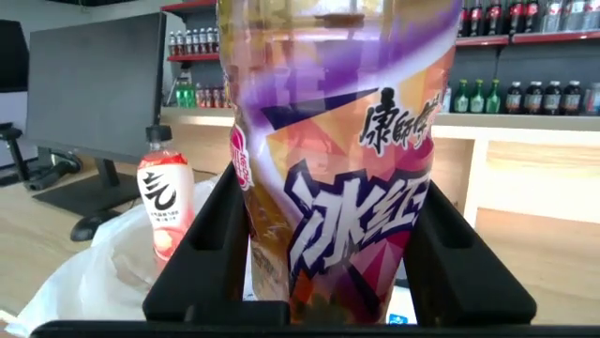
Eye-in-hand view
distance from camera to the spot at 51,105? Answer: roughly 0.697 m
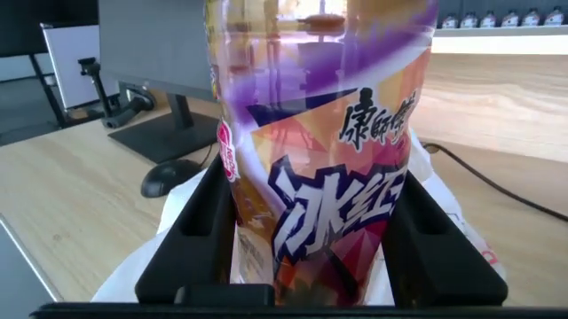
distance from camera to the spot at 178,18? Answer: roughly 0.429 m
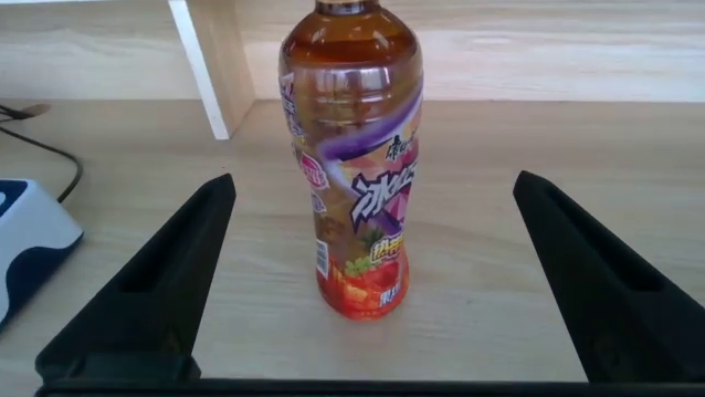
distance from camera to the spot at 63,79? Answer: roughly 0.504 m
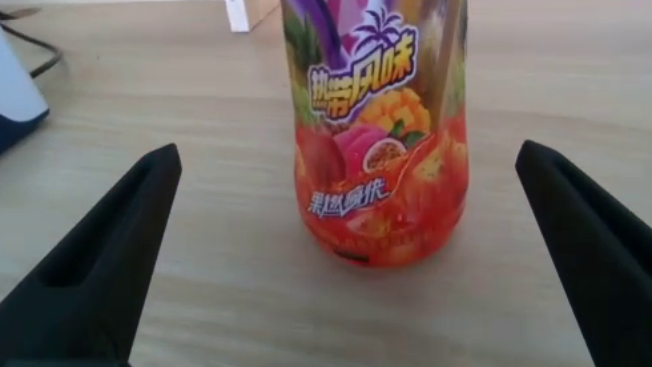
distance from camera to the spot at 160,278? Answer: roughly 0.161 m
